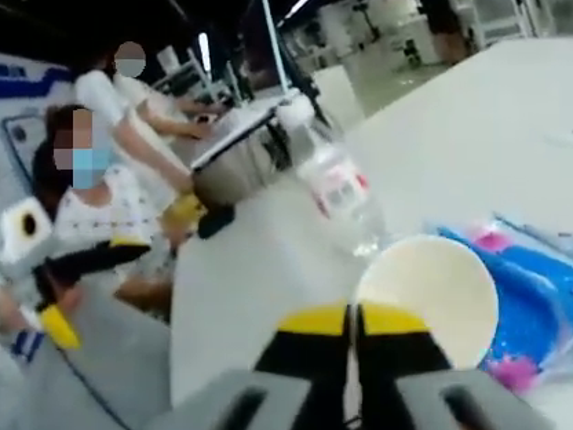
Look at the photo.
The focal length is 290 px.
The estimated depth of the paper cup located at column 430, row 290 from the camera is 4.3 inches.
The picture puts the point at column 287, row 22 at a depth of 179.4 inches.
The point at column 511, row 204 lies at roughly 9.0 inches from the camera.
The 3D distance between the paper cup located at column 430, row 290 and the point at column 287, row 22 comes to 225.2 inches.
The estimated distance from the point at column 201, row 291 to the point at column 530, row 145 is 20.6 inches.
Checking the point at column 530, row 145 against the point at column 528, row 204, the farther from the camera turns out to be the point at column 530, row 145.
